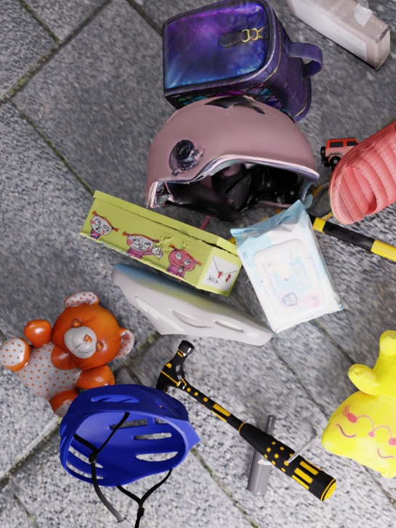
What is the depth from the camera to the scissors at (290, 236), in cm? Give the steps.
Edges: (324, 183), (324, 304)
Actual span across the view ≈ 18.7 cm
Apparent span = 304 - 183 = 121 px
Focal length ≈ 670 px
Depth = focal length × actual span / apparent span = 670 × 18.7 / 121 = 103.5 cm
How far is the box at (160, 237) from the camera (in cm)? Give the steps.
Edges: (87, 214), (238, 273)
Actual span across the view ≈ 24.4 cm
Apparent span = √((238 - 87)² + (273 - 214)²) = 162 px
Depth = focal length × actual span / apparent span = 670 × 24.4 / 162 = 100.9 cm
